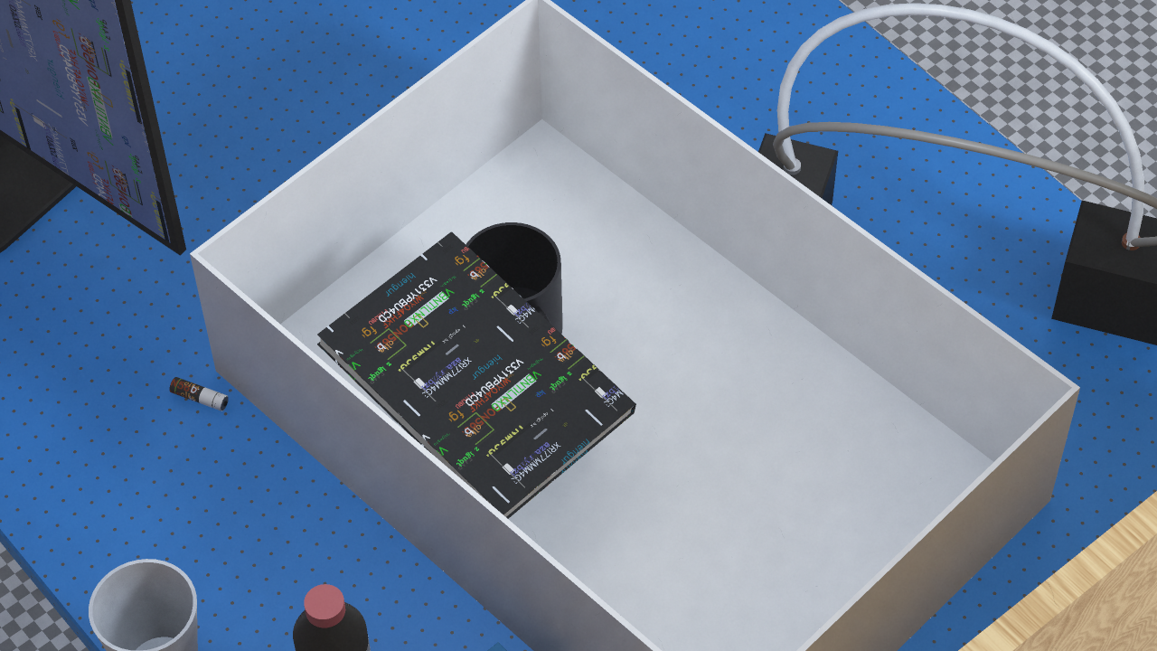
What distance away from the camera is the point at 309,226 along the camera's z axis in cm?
220.8

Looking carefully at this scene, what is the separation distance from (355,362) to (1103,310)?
2.128 feet

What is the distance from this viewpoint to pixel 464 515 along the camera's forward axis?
2.009m

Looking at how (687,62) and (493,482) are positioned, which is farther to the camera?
(687,62)

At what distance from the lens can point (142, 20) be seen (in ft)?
8.134

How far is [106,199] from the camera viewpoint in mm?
2241

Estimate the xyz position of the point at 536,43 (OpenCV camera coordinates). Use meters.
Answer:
(-0.038, -0.251, 2.310)

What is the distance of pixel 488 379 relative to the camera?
2100 mm

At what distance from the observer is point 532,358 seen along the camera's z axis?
6.935 feet

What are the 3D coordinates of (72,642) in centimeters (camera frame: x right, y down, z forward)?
(-61.8, 38.7, 315.9)

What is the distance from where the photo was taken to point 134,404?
2.224 meters

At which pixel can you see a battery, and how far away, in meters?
(199,393), 2.214 meters

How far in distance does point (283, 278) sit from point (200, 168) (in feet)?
0.665

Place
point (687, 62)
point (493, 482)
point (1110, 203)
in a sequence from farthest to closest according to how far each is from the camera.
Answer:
point (1110, 203) > point (687, 62) > point (493, 482)

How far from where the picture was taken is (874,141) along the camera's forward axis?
2.383 metres

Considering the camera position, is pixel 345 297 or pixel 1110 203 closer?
pixel 345 297

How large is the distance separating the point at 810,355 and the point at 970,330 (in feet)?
0.660

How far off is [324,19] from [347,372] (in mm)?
498
